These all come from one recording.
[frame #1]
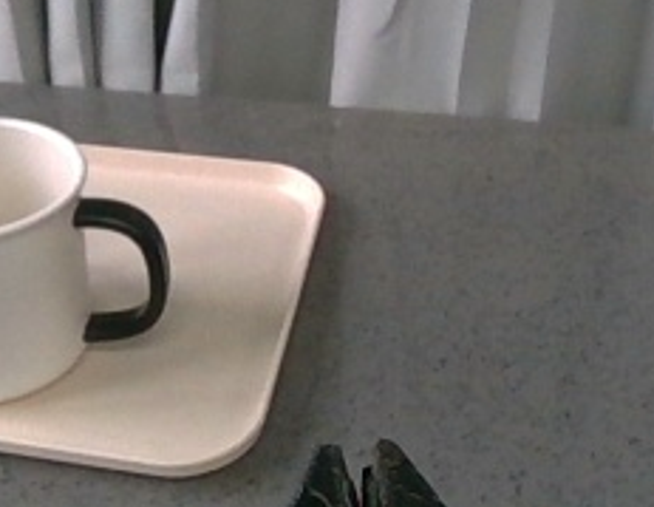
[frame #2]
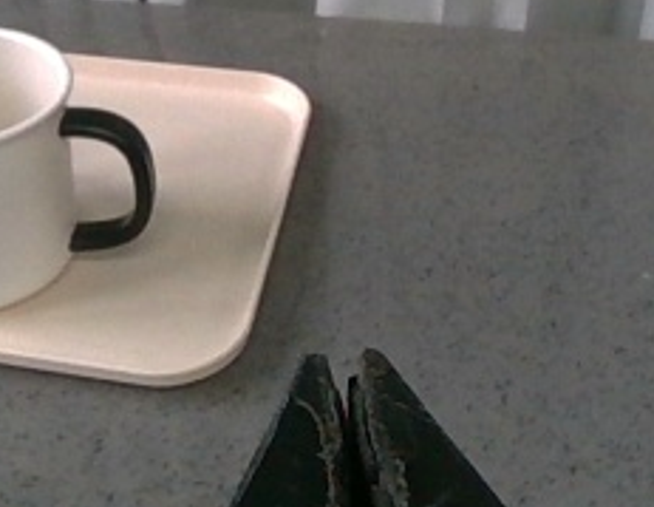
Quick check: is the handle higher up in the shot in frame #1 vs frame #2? No
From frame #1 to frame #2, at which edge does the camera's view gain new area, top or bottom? Bottom
